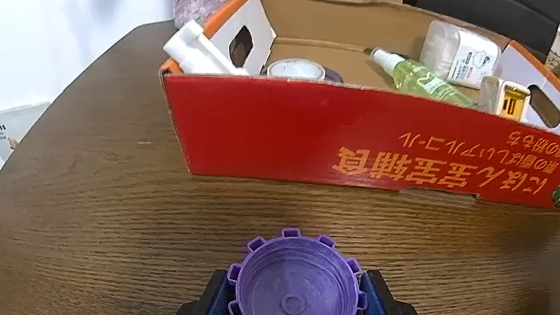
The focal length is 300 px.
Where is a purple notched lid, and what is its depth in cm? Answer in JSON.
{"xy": [298, 300], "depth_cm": 10.5}
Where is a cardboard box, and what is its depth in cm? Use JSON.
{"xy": [363, 133], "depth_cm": 13.8}
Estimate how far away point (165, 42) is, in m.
0.323
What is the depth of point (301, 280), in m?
0.109
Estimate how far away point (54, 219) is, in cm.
14.5
